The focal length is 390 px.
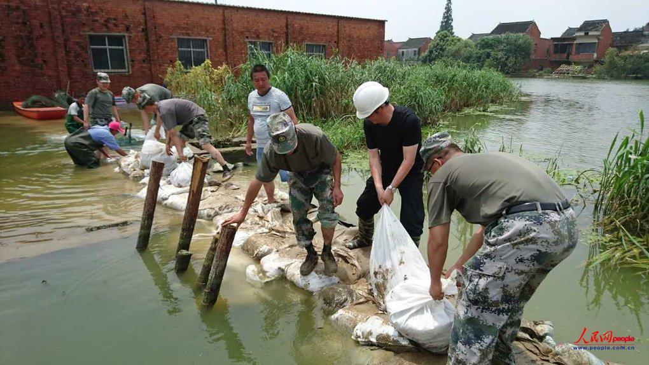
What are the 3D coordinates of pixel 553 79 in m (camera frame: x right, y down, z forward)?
(19.21, -8.63, 32.78)

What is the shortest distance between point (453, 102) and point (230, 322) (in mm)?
12842

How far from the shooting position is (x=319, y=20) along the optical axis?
61.8 ft

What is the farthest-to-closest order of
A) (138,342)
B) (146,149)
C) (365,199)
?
(146,149) → (365,199) → (138,342)

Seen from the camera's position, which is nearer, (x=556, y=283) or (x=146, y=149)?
(x=556, y=283)

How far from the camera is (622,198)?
153 inches

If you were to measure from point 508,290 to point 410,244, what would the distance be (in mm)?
852

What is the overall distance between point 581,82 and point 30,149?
3272 cm

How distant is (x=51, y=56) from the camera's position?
42.5 ft

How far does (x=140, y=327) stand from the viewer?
8.92ft

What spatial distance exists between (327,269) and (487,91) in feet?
46.8

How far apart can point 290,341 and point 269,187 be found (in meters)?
2.24

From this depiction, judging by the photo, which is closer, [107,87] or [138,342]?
[138,342]

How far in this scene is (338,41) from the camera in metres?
19.8

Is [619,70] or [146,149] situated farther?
[619,70]

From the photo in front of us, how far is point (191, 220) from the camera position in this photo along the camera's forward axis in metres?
3.45

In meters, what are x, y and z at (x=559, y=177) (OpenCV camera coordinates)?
(3.51, -0.07, 5.83)

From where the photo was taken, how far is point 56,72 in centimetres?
1310

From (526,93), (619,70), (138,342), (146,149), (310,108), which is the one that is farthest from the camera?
(619,70)

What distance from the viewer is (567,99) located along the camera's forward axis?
698 inches

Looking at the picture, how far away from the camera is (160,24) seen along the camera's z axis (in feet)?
47.9

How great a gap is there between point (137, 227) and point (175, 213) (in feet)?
1.64

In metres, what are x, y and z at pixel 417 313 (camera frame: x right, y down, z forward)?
(0.52, 0.74, 2.21)
